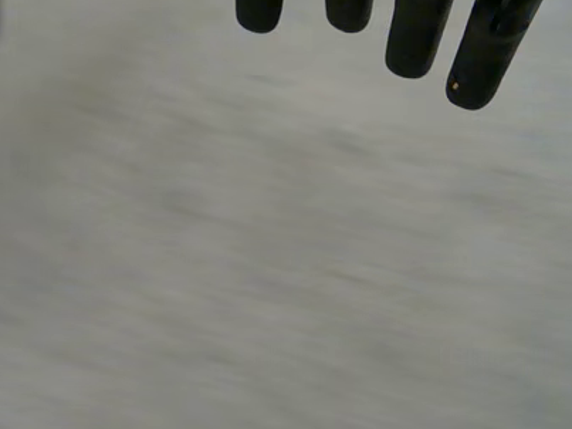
Can you tell how far the point at (x=442, y=128) is from the camera, in inches?
Answer: About 25.8 inches
Depth reading at the grey wall near (x=287, y=320), in inches?
Answer: About 23.5 inches
How far from the camera would you say the point at (x=418, y=405) is, in inches?
Answer: About 22.8 inches
What's the camera depth reading for the point at (x=314, y=144), in inches?
Answer: About 25.5 inches
Is the separation between the point at (x=168, y=208) and the camera under 20 inches?
Answer: Nope
Does the gap between the lens and the point at (x=318, y=67) exceed 44 inches?
Answer: Nope
how far away is the point at (x=125, y=283) from the camera in this shot
[inches]
Answer: About 23.7 inches
